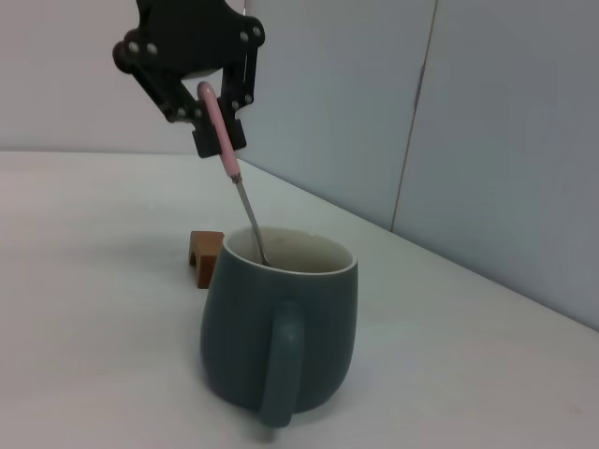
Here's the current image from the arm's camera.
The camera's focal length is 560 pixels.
Where in the image can you see the cup?
279,327
please estimate depth for the surface at 365,410
Give it in inches. No need to be exact. Just the number.
14
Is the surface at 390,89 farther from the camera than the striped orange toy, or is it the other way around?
no striped orange toy in this image
In three-dimensional space, how far apart are the surface at 309,330 and the surface at 64,369, in inches? No need to be exact. Just the number.
6
